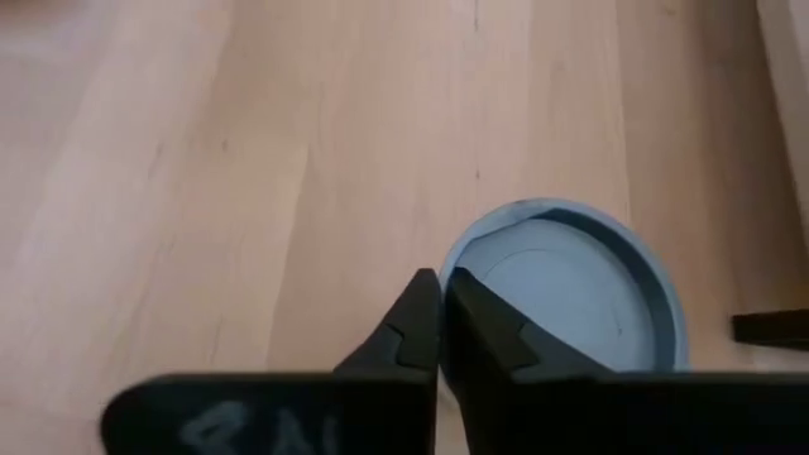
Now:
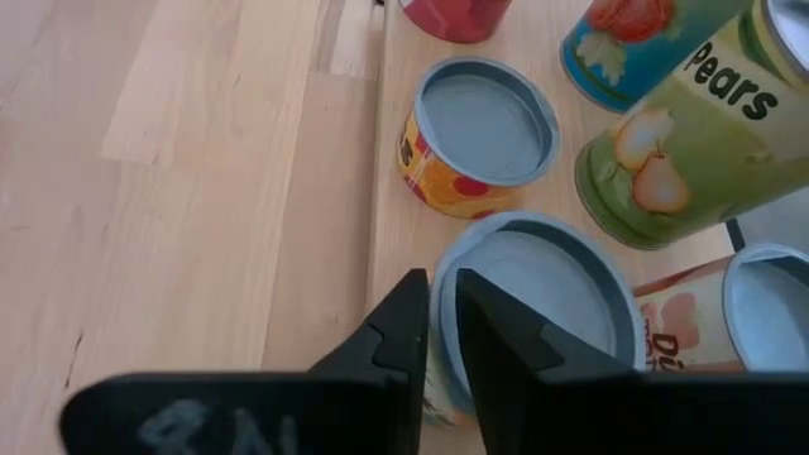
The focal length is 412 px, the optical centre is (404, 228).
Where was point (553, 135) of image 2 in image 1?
out of view
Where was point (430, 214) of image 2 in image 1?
out of view
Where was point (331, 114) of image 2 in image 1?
out of view
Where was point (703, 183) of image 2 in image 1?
out of view
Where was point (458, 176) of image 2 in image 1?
out of view
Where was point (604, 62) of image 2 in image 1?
out of view
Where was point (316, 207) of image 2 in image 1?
out of view
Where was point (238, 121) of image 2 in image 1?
out of view
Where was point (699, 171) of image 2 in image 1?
out of view
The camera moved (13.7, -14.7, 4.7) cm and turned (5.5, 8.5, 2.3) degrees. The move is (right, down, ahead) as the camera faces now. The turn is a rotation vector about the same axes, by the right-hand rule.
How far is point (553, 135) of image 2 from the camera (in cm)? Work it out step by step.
Same point in image 1: out of view, so can't triangulate
Depth by eye ≈ 17.5 cm
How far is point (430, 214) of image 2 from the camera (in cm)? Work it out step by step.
Same point in image 1: out of view, so can't triangulate
Depth by eye ≈ 18.1 cm
